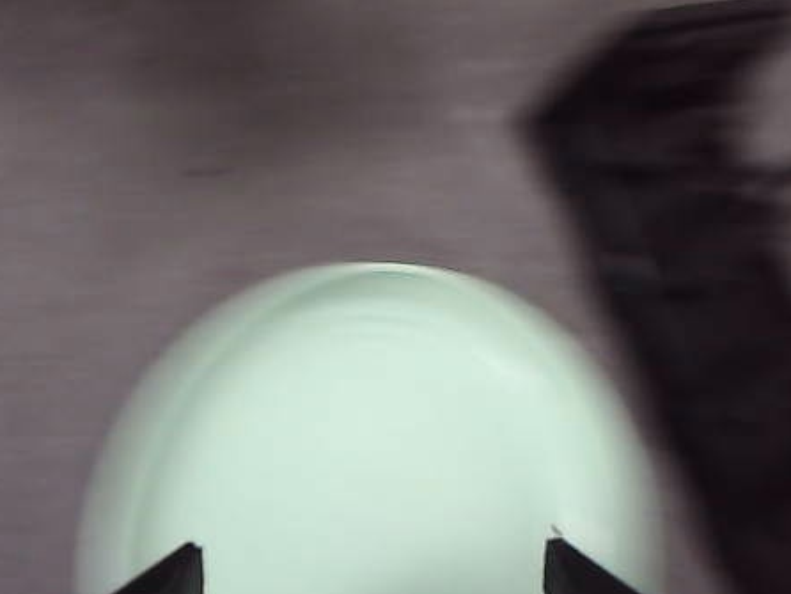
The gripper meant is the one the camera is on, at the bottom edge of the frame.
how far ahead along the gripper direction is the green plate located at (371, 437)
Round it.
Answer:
About 0.18 m
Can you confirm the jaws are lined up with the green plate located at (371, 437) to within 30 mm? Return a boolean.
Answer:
False
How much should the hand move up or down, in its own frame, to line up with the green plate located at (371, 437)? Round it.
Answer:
Down by 0.06 m
